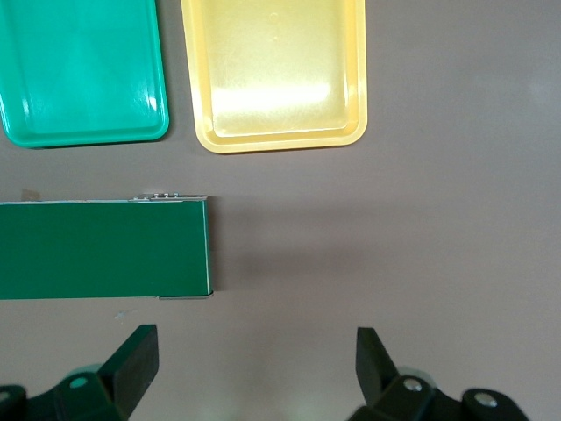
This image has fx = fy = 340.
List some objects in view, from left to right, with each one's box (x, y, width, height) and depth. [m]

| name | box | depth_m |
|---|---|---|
| green plastic tray | [0, 0, 168, 147] | 0.522 |
| green plastic tray | [0, 195, 212, 104] | 0.511 |
| yellow plastic tray | [181, 0, 186, 153] | 0.531 |

